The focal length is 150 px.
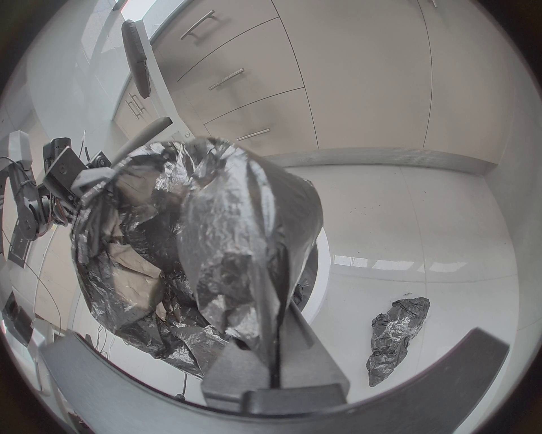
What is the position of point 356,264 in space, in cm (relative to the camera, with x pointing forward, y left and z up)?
(33.3, -21.7, -12.1)

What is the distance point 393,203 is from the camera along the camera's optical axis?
15.15 inches

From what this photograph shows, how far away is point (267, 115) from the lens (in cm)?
45.0

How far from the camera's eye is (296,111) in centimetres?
41.0

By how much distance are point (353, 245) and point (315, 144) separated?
1.207 feet

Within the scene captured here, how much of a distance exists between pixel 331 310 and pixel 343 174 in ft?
1.58

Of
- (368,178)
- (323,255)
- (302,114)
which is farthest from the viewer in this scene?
(368,178)

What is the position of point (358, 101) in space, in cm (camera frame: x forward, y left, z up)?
(31.5, -25.3, 33.3)

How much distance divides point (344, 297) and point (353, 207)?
0.28m

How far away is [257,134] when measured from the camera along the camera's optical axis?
0.51 m

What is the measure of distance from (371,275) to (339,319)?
0.13 meters

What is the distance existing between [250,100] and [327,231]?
50.2cm

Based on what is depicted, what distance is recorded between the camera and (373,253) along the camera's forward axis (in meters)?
0.33

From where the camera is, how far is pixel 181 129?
0.32 m

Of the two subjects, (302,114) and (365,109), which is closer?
(365,109)

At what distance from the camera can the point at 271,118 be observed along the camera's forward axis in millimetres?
458

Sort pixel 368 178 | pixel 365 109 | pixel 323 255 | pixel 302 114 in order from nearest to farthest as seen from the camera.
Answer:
pixel 323 255 → pixel 365 109 → pixel 302 114 → pixel 368 178

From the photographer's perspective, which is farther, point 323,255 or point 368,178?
point 368,178

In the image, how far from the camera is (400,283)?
260mm

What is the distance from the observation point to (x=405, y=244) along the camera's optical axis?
0.999 feet

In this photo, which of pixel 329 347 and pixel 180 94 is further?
pixel 180 94

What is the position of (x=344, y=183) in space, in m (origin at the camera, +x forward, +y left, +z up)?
(0.507, -0.272, 0.126)

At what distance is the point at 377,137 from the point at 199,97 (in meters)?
0.66
